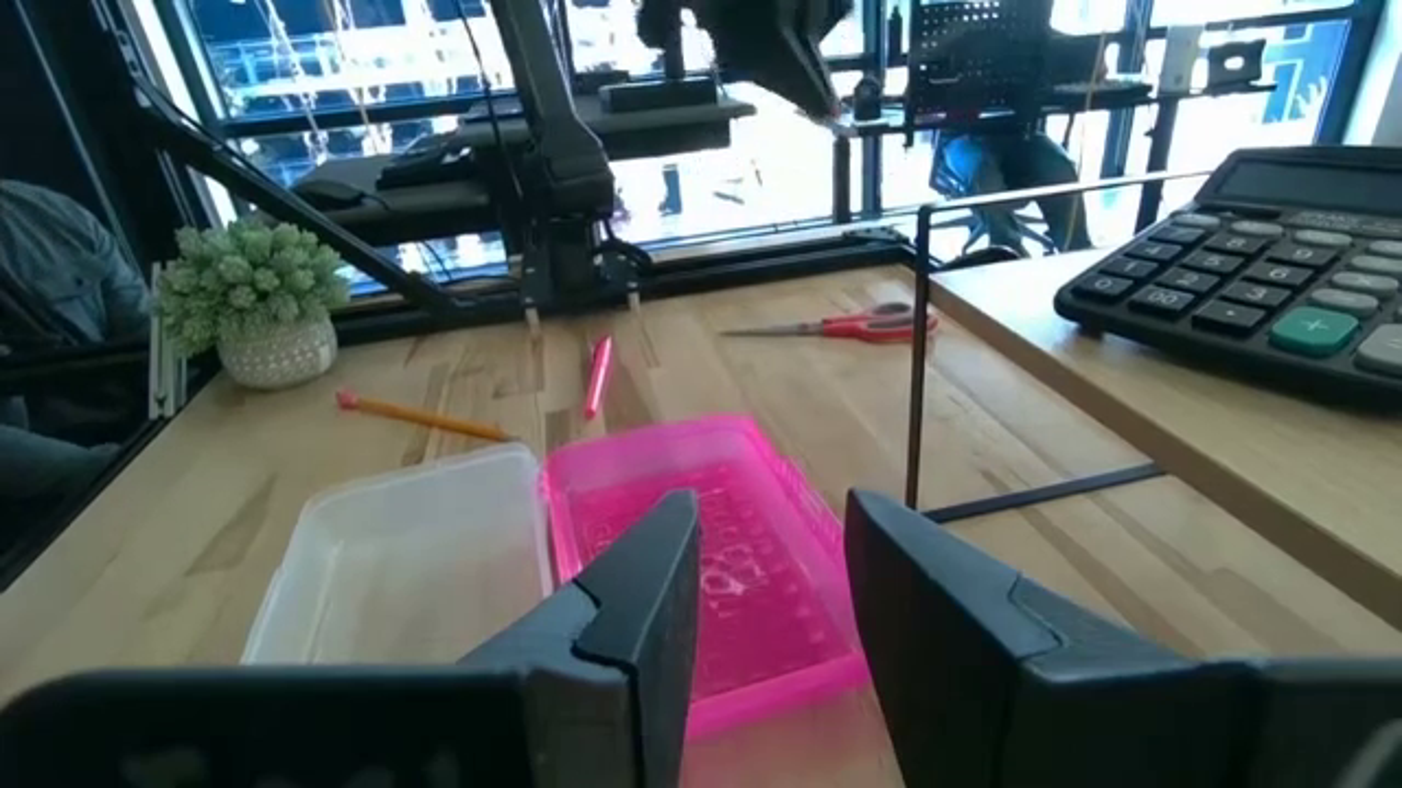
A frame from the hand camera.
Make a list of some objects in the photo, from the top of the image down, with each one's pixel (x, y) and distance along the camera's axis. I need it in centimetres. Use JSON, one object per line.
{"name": "black office chair", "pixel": [973, 60], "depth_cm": 263.5}
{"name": "black calculator", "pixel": [1284, 268], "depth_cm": 24.5}
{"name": "potted green plant", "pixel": [257, 294], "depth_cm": 59.5}
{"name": "red scissors", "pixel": [890, 322], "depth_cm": 64.9}
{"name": "pink marker", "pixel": [601, 366], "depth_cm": 61.6}
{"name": "orange pencil", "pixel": [347, 399], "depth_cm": 60.4}
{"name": "clear plastic container", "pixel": [426, 563], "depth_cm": 40.3}
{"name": "pink plastic basket", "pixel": [776, 624], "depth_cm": 34.0}

